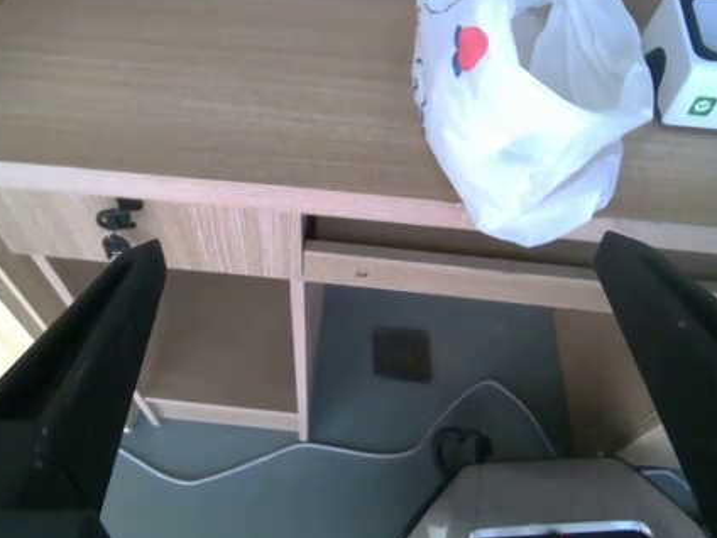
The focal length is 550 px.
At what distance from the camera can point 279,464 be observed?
986 millimetres

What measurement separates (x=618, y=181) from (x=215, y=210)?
323 millimetres

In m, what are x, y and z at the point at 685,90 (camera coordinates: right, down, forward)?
(0.259, -0.142, 0.463)

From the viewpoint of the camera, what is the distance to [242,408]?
36.06 inches

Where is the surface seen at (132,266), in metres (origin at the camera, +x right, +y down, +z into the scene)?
(-0.048, 0.000, 0.115)

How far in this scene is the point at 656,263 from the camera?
0.117 metres

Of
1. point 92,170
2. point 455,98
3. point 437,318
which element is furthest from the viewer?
point 437,318

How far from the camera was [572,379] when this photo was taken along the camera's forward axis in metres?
1.061

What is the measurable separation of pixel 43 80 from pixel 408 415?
815 mm

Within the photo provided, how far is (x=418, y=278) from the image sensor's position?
53.0 cm

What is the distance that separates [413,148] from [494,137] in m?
0.120

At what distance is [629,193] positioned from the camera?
44.1 centimetres

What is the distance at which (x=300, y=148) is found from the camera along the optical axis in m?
0.441

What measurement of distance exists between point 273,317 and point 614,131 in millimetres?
744

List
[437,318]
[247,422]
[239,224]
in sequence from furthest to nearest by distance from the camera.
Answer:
[437,318] → [247,422] → [239,224]

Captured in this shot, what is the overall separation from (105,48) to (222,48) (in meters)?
0.106

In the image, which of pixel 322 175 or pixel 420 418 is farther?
pixel 420 418

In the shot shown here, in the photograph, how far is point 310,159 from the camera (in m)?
0.435

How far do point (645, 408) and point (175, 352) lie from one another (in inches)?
29.61

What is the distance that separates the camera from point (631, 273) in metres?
0.119

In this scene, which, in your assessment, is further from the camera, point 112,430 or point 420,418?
point 420,418

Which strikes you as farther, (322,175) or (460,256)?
(460,256)

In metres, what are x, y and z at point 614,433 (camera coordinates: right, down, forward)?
(0.399, 0.260, 0.899)
